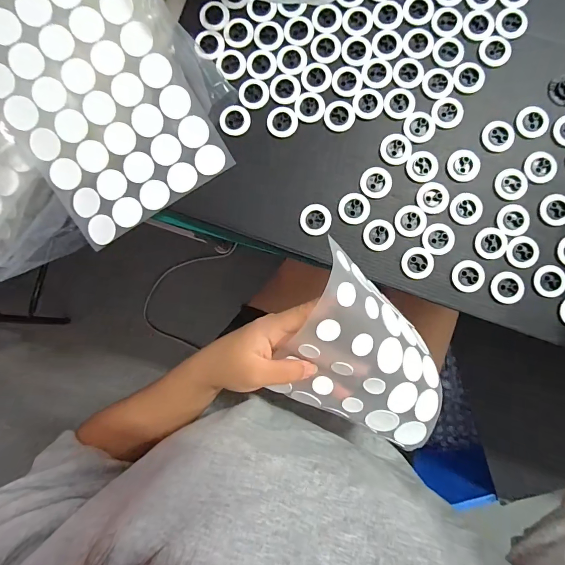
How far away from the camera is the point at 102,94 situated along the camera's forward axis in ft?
1.017

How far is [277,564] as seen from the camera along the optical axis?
220mm

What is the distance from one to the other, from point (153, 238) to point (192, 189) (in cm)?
82.3

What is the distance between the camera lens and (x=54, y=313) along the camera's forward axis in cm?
105.7

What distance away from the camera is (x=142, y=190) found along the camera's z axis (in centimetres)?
32.7

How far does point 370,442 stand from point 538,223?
0.297 m

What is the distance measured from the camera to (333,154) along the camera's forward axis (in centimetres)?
32.2

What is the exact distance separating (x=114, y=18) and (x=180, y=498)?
1.275 feet

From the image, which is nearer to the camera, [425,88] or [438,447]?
[425,88]

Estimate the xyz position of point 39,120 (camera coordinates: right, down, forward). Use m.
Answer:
(-0.220, -0.147, 0.312)

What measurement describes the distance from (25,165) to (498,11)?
46.8 centimetres

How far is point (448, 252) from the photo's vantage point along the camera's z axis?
315 millimetres

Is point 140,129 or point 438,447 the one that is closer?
point 140,129

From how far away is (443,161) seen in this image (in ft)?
1.040

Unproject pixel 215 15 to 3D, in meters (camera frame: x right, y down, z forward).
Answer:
(-0.063, -0.252, 0.325)

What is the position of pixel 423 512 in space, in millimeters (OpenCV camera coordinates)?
(112, 182, 272)

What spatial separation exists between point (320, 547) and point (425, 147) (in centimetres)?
33.0

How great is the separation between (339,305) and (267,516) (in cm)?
15.5

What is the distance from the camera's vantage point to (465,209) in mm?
315

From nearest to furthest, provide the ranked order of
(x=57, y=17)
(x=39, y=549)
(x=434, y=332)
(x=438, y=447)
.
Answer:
(x=39, y=549), (x=57, y=17), (x=434, y=332), (x=438, y=447)

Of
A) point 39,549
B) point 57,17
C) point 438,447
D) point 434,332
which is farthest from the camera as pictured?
point 438,447

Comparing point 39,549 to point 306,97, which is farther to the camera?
point 306,97

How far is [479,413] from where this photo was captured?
87.6 cm
